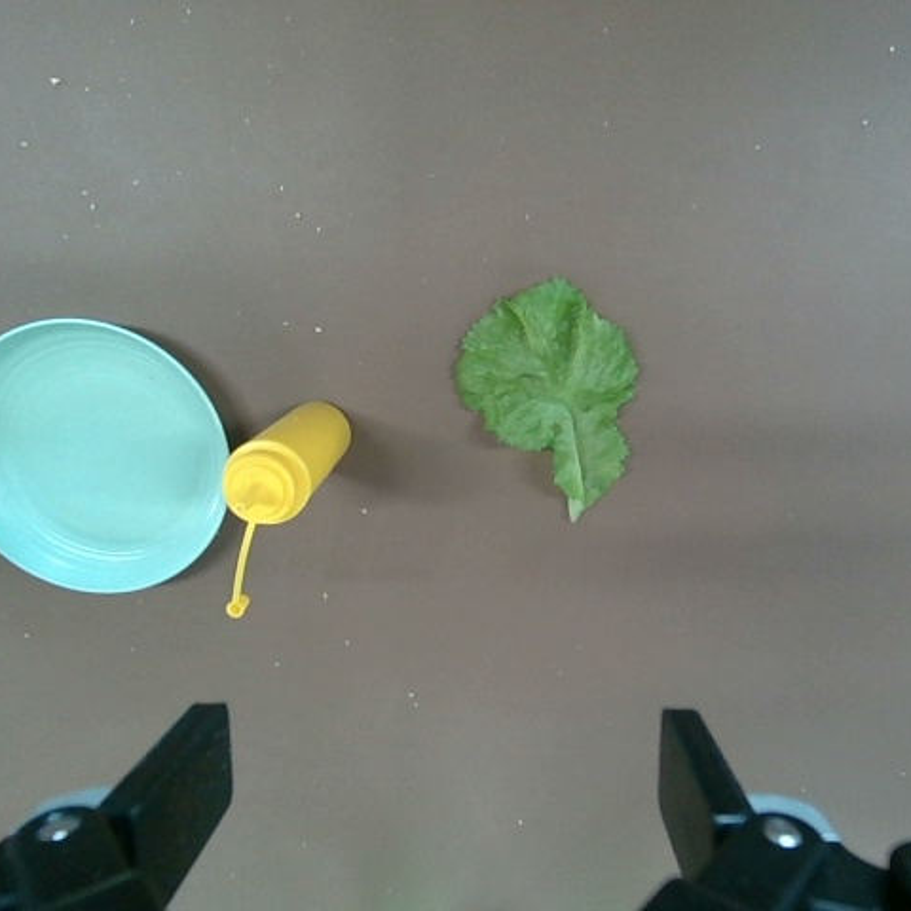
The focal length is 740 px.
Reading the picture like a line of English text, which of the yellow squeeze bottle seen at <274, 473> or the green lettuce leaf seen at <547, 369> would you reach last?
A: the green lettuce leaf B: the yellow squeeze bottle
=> A
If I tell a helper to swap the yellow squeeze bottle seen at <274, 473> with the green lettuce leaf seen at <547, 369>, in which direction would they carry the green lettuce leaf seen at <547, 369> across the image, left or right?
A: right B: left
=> B
